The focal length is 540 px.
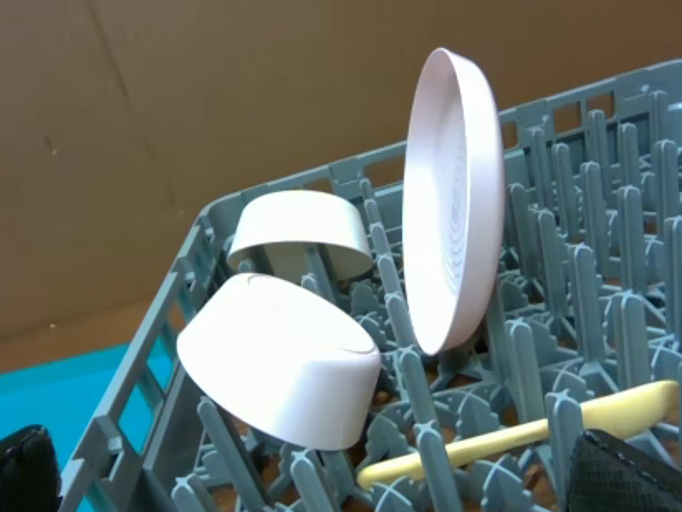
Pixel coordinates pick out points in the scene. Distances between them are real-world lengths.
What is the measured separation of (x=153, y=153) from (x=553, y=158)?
0.408m

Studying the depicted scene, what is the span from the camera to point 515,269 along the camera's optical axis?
1.468 feet

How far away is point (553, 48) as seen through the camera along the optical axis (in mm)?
555

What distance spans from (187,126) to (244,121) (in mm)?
61

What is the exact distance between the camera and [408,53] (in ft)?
1.800

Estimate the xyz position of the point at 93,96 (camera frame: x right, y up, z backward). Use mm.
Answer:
(-261, 167, -551)

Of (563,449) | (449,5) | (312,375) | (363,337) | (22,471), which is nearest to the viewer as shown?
(22,471)

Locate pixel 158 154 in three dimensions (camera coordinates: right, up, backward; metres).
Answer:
(-0.201, 0.111, -0.580)

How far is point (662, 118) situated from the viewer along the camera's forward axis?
0.501 meters

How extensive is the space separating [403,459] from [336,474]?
0.133 ft

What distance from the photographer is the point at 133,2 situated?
51.5 cm

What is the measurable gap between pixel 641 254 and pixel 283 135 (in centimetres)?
35.7

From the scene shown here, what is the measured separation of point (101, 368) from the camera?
524 mm

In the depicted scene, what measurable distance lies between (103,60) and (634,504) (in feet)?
1.930

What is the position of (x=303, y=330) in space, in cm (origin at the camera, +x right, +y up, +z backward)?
(-2.0, -3.9, -27.8)

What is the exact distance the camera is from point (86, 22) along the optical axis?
0.520 metres

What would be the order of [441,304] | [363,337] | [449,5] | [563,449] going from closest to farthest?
[563,449], [363,337], [441,304], [449,5]

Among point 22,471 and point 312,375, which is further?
point 312,375

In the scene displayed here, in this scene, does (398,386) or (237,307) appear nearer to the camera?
(237,307)

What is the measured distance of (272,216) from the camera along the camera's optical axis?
0.401m

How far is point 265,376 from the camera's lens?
25.9 centimetres

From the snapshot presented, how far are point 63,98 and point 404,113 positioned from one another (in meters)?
0.361

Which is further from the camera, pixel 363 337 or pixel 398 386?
pixel 398 386
